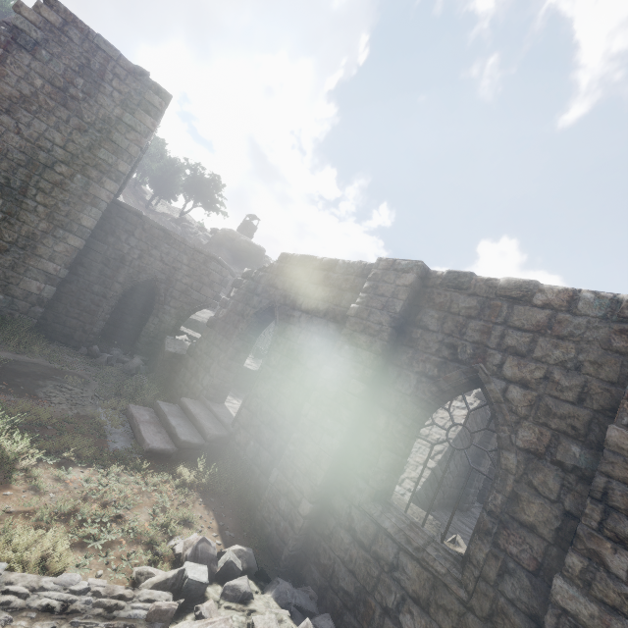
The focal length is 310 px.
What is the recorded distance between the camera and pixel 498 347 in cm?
562

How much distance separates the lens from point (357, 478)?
20.8 feet

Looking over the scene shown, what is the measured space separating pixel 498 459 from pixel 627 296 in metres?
3.19

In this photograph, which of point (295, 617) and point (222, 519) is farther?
point (222, 519)

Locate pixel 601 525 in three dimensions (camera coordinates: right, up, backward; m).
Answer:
(3.46, -2.54, -3.78)

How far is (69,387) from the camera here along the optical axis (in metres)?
9.43

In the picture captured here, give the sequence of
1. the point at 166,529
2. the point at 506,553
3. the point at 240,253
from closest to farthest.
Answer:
the point at 506,553 < the point at 166,529 < the point at 240,253

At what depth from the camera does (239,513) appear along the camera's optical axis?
7441 millimetres

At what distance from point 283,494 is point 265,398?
2705 mm

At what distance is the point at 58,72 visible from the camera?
10656 mm

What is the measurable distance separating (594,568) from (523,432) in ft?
5.50

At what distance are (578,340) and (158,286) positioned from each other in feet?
48.8

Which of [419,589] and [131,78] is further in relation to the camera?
[131,78]

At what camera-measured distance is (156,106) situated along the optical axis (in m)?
12.3

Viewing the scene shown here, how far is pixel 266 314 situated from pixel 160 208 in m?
75.0

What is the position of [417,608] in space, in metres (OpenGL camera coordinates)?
(1.61, -4.59, -4.89)

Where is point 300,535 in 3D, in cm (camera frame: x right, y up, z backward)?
(-27, -449, -637)

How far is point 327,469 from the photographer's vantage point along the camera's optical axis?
6.48 metres

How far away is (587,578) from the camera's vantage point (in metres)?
3.69

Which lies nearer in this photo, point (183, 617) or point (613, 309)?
point (183, 617)

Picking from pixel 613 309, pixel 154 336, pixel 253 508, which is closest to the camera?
pixel 613 309

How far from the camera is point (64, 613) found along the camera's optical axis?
3189mm

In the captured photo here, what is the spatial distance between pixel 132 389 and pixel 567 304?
1260cm
